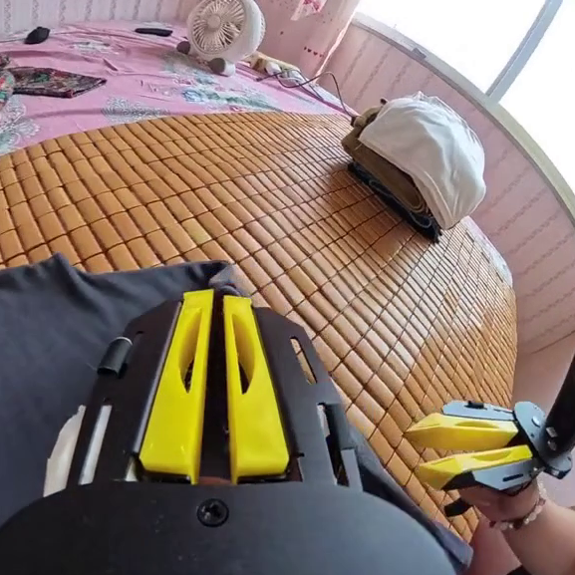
How far is the point at (9, 305) away from the point at (369, 231) in cm? Number only.
50.5
How long would a straight line from the point at (289, 281) to the point at (96, 242) be in cm? Number only.
21.8
Tell me how far into the scene the point at (118, 280) sits, measured from the camera. Use cm. Number only.
22.0
